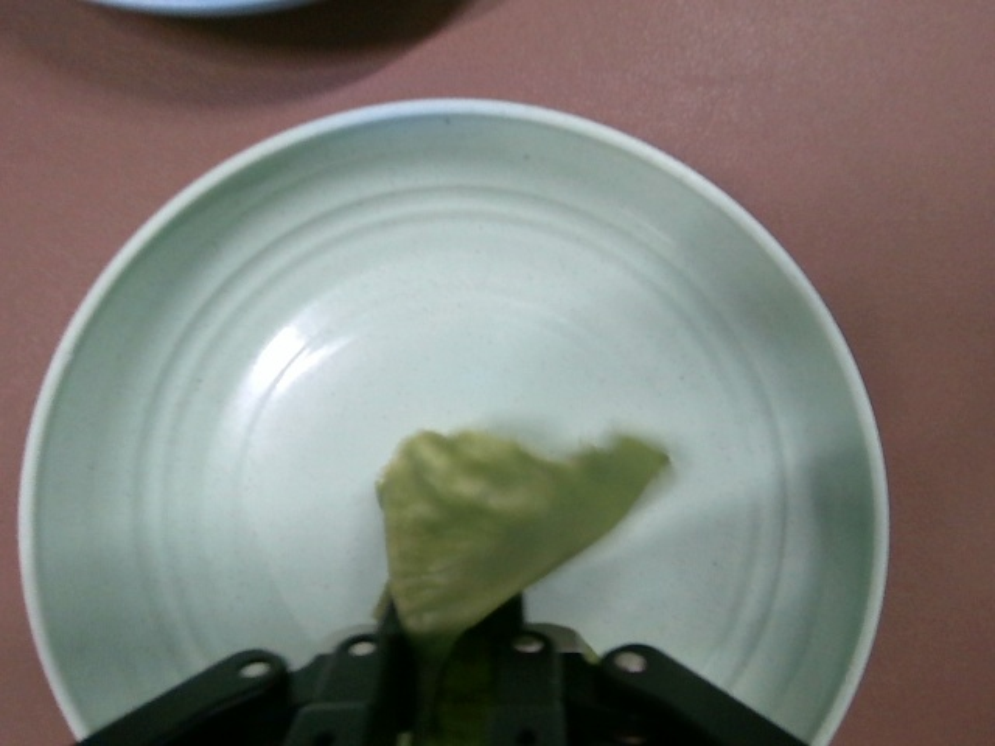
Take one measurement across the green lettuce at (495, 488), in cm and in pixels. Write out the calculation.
Real size ≈ 4.1 cm
Edges: (453, 432), (555, 567)
Size in the image = √((555 − 453)² + (567 − 432)²) = 169 px
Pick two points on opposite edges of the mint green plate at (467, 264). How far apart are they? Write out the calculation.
Real size ≈ 18.7 cm
Edges: (34, 415), (875, 426)
Size in the image = √((875 − 34)² + (426 − 415)²) = 841 px
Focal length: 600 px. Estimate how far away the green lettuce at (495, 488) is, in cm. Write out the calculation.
Depth = focal length × real size ÷ size in the image = 600 × 4.1 ÷ 169 = 14.6 cm
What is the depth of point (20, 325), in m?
0.163
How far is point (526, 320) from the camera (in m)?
0.153
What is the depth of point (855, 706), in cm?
16.5
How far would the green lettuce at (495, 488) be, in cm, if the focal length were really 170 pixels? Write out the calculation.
Depth = focal length × real size ÷ size in the image = 170 × 4.1 ÷ 169 = 4.1 cm
